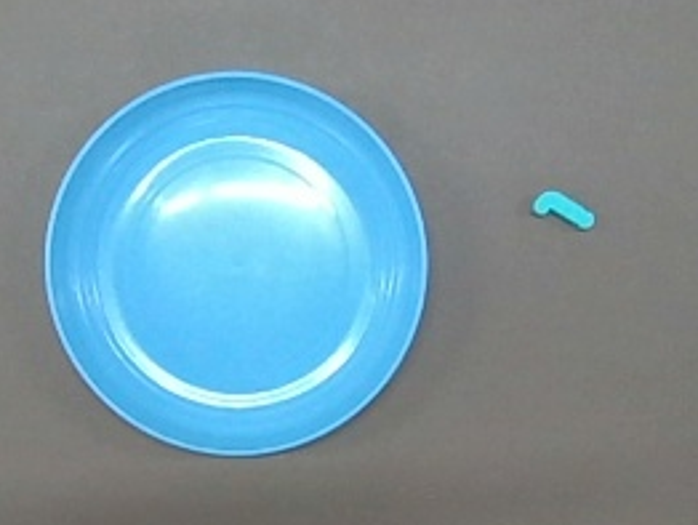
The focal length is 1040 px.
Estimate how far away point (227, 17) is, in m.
0.541
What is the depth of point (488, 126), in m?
0.548
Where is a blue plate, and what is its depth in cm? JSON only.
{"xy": [238, 262], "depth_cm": 55.0}
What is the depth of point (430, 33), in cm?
54.2
